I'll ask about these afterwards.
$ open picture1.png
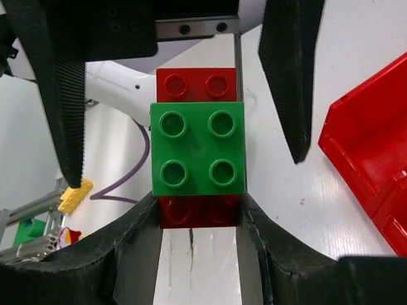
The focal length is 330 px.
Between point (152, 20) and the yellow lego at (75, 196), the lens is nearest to point (152, 20).
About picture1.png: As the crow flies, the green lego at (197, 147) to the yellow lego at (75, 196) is 72.3 cm.
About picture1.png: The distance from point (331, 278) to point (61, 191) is 87.2 cm.
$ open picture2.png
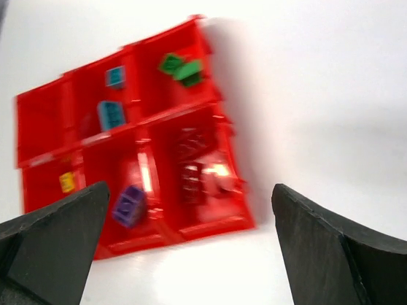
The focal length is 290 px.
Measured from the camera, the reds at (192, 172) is 43.9 cm away.
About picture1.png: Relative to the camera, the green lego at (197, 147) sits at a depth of 11.9 cm.
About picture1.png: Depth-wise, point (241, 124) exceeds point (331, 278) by 8.4 cm.
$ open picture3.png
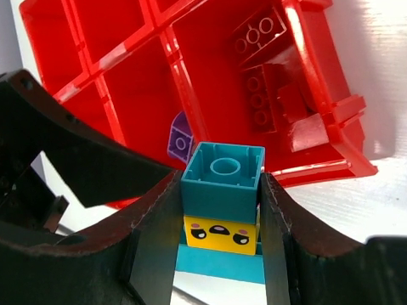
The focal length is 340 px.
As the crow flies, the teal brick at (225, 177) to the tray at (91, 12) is 31.1 cm.
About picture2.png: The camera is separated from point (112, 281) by 46.9 cm.
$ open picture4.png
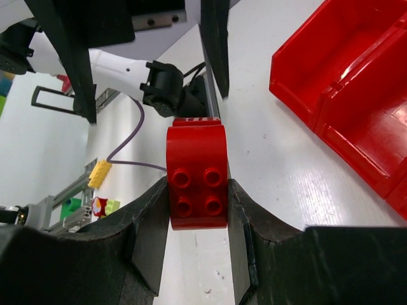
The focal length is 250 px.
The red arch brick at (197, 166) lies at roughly 13.3 cm from the camera.
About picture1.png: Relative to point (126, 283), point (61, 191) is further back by 73.9 cm.
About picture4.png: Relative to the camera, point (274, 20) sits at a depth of 51.5 cm.
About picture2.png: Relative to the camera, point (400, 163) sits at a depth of 36.4 cm.
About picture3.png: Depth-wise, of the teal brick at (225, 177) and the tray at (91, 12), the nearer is the teal brick.
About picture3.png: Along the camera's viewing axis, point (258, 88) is 30.6 cm out.
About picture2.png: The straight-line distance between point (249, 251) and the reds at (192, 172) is 14.1 cm.
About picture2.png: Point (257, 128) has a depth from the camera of 43.2 cm.
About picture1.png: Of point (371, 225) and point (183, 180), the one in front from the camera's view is point (183, 180).
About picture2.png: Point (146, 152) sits 39.6 cm from the camera.
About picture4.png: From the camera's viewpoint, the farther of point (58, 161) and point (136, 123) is point (58, 161).
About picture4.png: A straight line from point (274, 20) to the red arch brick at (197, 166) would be 49.6 cm long.
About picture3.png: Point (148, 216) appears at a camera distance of 9.5 cm.
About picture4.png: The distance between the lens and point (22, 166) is 195.7 cm.
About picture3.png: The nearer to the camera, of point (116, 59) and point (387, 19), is point (387, 19).
